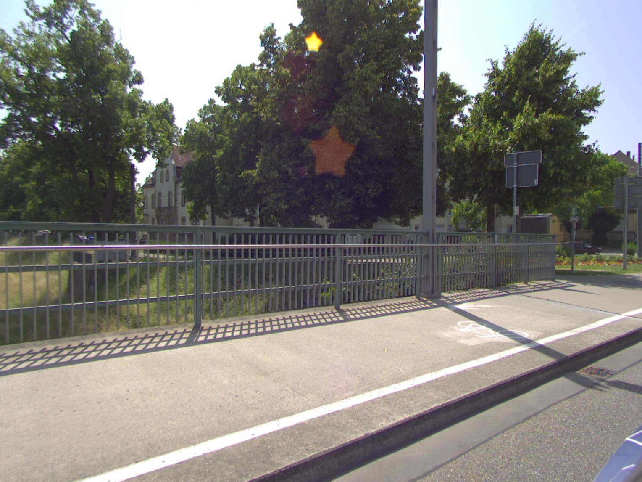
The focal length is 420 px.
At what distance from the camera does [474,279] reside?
1048cm

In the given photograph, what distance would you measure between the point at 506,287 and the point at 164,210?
187ft

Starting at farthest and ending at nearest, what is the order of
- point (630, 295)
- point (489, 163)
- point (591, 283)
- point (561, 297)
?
point (489, 163), point (591, 283), point (630, 295), point (561, 297)

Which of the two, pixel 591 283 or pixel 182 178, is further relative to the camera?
pixel 182 178

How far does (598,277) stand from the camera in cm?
1312

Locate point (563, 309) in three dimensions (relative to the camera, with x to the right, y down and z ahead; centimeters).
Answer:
(422, 115, 748)

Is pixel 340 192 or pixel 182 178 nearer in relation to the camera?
pixel 340 192

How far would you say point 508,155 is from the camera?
41.6ft

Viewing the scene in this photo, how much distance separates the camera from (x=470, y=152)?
1562cm

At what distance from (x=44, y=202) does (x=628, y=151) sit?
299 feet

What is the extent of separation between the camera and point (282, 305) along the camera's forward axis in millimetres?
17186

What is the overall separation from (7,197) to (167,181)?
134 ft

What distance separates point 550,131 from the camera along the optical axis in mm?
14095

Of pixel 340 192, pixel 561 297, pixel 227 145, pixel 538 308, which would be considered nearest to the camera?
pixel 538 308

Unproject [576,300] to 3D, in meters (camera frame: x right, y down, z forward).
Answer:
(5.10, 1.14, 8.58)

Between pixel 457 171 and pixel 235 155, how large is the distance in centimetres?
1493

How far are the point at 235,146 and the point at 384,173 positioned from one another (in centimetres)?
1201

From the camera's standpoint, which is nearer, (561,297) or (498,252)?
(561,297)

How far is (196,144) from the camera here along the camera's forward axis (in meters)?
31.6

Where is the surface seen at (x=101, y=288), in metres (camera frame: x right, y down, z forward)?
(-15.88, 3.32, 29.64)

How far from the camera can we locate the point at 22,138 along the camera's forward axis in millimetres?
30491

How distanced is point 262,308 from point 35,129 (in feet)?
76.4

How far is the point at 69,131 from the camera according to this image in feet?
104
